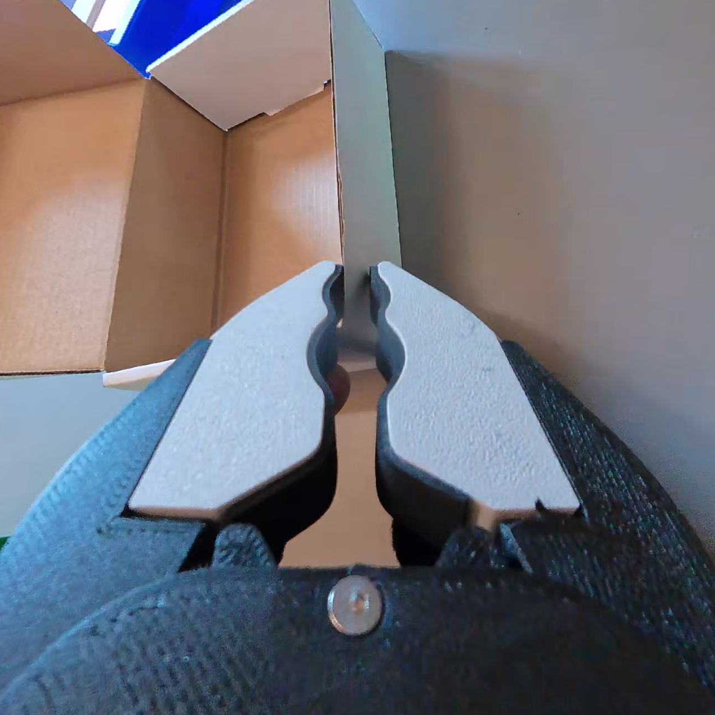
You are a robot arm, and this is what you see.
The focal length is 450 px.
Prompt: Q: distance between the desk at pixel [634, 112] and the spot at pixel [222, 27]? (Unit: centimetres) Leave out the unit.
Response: 16.0

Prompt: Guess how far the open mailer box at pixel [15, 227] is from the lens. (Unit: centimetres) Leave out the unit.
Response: 19.2

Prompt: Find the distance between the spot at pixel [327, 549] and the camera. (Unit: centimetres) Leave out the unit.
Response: 17.5

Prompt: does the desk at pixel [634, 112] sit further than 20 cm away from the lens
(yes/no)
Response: no

